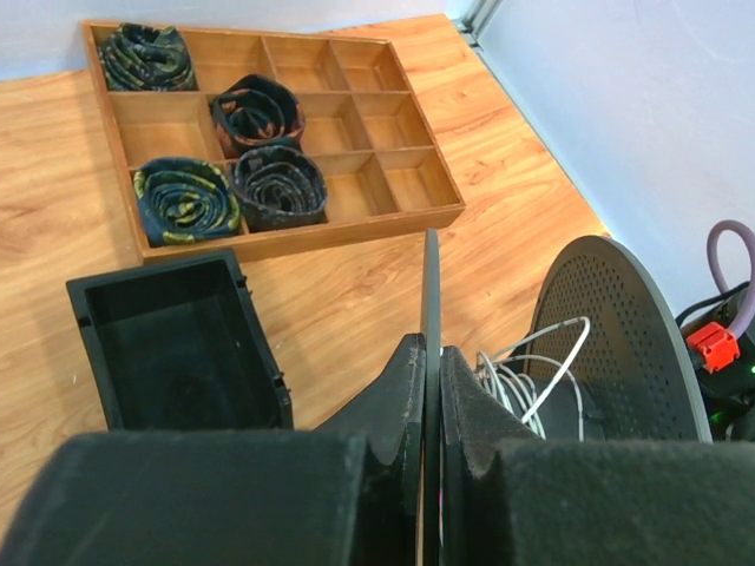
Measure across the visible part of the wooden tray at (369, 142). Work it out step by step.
Real size ≈ 34.8 cm
Edges: (109, 142), (432, 135)
Size in the image = √((432 - 109)² + (142 - 135)²) = 323 px
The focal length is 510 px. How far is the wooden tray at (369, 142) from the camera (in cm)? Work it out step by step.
Depth = focal length · real size / size in the image = 510 · 34.8 / 323 = 54.9 cm
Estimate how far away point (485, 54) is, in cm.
90.1
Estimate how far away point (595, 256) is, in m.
0.188
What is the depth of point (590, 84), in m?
0.791
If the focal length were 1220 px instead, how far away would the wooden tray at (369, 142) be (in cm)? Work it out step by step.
Depth = focal length · real size / size in the image = 1220 · 34.8 / 323 = 131.4 cm
